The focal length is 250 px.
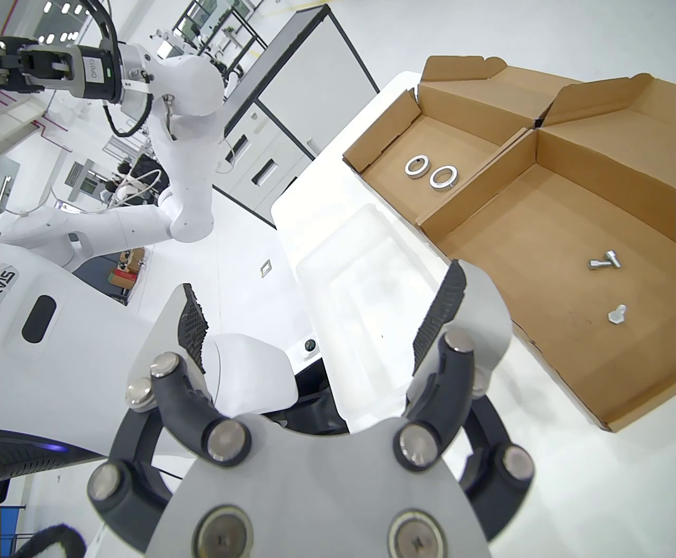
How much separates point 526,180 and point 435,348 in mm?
451

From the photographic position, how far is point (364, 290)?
0.50 meters

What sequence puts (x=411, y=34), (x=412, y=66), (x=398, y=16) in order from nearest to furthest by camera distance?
1. (x=412, y=66)
2. (x=411, y=34)
3. (x=398, y=16)

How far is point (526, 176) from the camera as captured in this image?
14.85 inches

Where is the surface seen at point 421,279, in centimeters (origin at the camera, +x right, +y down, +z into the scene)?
(17.1, 1.7, 42.7)

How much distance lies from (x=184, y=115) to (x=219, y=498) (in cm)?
45.1

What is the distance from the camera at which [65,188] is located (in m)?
5.10

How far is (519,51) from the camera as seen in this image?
4.279 feet

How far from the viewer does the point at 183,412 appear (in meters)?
0.07

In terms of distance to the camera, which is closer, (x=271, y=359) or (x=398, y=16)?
(x=271, y=359)

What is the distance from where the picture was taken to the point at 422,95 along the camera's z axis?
55.4 cm

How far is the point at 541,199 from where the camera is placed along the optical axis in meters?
0.35

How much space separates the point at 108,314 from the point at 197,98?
1.124ft

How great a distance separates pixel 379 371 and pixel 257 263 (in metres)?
2.23

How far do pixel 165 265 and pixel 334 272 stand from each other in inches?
188.64

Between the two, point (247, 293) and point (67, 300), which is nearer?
point (67, 300)

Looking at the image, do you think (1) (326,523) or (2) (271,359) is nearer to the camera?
(1) (326,523)

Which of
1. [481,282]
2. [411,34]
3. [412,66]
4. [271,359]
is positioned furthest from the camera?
[411,34]

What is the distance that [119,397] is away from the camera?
346mm

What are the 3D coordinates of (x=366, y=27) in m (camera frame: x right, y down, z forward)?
(0.546, -2.808, 2.758)

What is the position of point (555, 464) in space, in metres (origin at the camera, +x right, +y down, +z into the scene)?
(0.254, 0.208, 0.239)

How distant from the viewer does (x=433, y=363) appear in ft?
0.24

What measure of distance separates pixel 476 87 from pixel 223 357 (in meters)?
0.75
